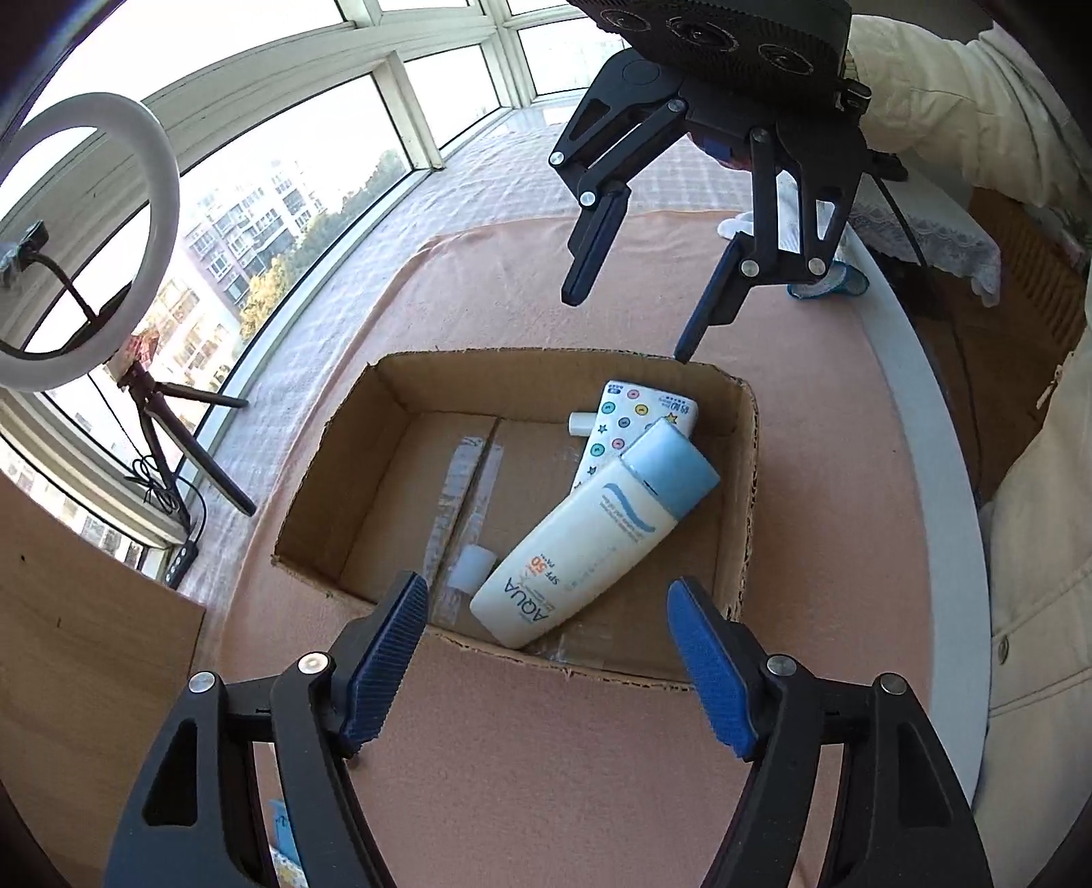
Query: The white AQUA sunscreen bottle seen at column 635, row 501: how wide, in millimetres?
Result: I'd estimate 46 millimetres.
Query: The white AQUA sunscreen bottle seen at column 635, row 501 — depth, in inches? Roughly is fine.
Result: Looks like 7 inches.
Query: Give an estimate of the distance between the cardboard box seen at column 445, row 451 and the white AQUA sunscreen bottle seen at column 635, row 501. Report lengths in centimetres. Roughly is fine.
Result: My estimate is 17 centimetres.
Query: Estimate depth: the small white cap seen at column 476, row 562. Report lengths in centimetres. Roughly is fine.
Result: The small white cap seen at column 476, row 562 sits about 24 centimetres away.
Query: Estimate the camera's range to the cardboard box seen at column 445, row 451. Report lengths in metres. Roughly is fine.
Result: The depth is 0.30 metres.
